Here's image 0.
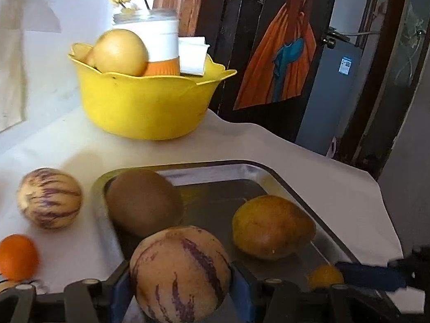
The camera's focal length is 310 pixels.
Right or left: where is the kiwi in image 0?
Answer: Left.
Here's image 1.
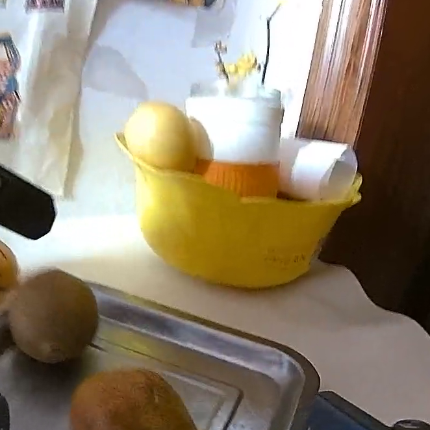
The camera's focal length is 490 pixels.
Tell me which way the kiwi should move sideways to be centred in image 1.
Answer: Right.
